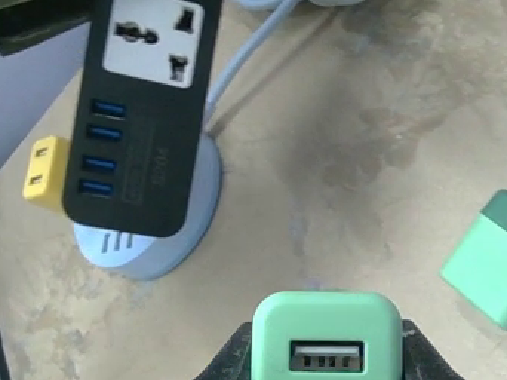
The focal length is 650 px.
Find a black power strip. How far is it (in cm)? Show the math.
Location: (159, 3)
Edges: (80, 86), (203, 107)
Apparent size = sqrt((203 - 80)^2 + (107 - 86)^2) = 125 px
True size ≈ 4.7 cm
Depth = focal length * true size / apparent size = 650 * 4.7 / 125 = 24.4 cm
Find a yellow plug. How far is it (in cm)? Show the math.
Location: (49, 150)
Edges: (42, 205), (49, 137)
Apparent size = sqrt((49 - 42)^2 + (205 - 137)^2) = 68 px
True size ≈ 4.2 cm
Depth = focal length * true size / apparent size = 650 * 4.2 / 68 = 40.1 cm
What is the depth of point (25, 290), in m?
0.50
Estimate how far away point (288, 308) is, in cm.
10.9
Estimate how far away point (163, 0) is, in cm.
25.0
